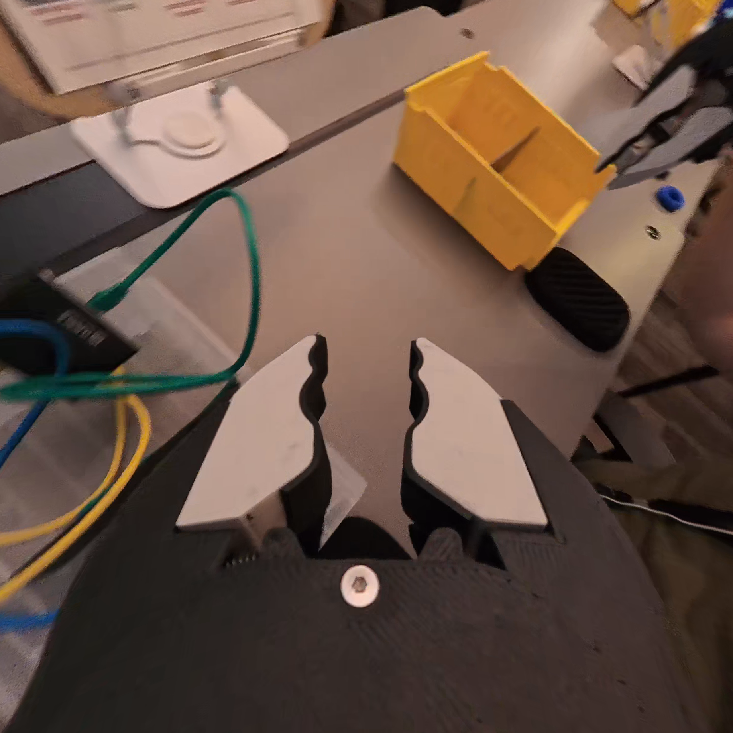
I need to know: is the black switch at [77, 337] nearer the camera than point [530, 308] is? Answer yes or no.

yes

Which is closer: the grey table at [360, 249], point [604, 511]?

point [604, 511]

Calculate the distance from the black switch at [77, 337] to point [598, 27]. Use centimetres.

155 centimetres

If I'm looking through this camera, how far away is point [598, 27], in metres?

0.95 metres

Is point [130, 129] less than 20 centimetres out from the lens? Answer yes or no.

no

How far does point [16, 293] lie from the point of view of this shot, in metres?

0.21 metres

